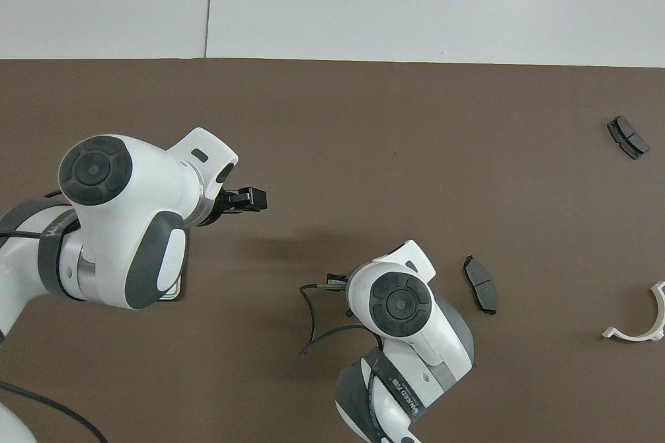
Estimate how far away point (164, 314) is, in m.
0.849
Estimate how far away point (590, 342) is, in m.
0.857
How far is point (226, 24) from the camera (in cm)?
93.9
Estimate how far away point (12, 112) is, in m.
0.924
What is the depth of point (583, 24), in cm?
94.9
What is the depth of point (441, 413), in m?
0.842
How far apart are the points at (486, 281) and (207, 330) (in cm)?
53.2
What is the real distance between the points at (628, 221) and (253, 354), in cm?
76.7
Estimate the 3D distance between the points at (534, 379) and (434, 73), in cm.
63.3
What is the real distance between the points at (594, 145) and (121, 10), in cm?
101.4
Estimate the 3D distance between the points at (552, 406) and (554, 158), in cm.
47.6
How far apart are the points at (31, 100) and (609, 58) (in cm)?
119.0
